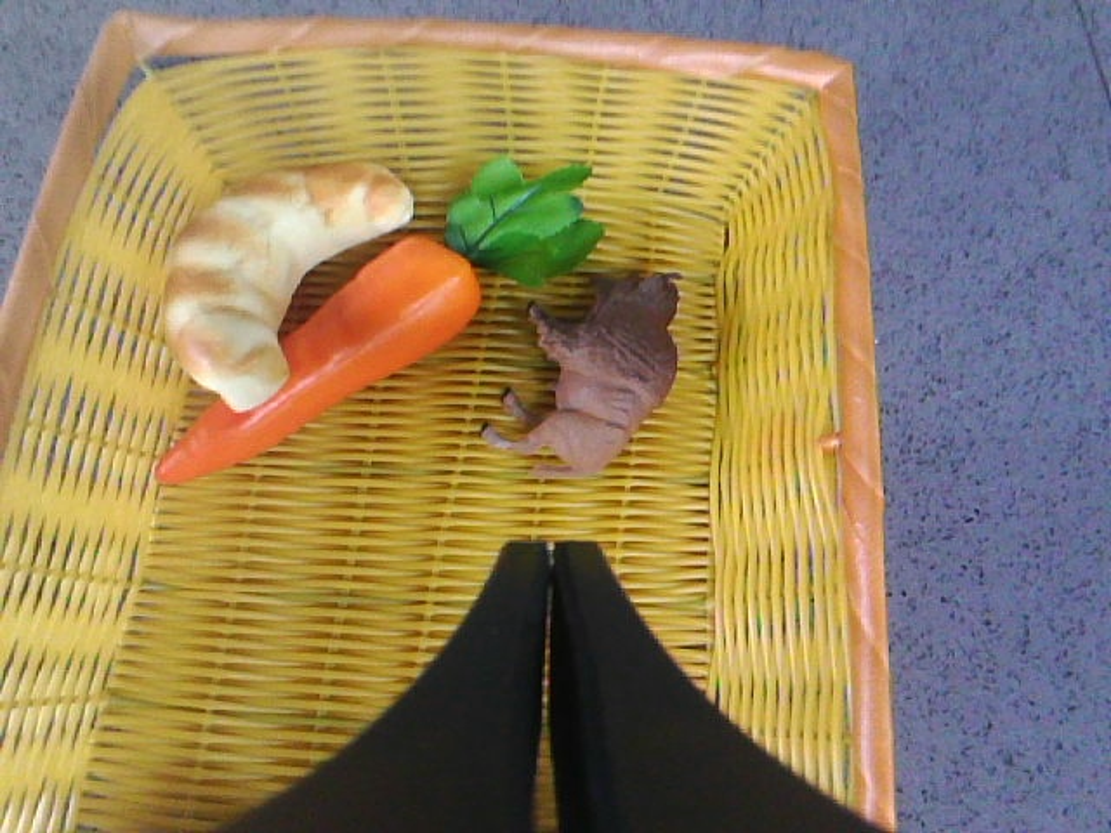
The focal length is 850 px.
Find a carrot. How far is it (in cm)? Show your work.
Location: (414, 295)
Edges: (157, 478), (466, 260)
Apparent span = √((466 - 157)² + (478 - 260)²) = 378 px
True span ≈ 14.3 cm
Depth = focal length × true span / apparent span = 850 × 14.3 / 378 = 32.2 cm
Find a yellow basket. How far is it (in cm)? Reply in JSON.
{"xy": [205, 632], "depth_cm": 31.9}
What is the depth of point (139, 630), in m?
0.32
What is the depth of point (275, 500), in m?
0.33
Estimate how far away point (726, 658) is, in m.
0.31
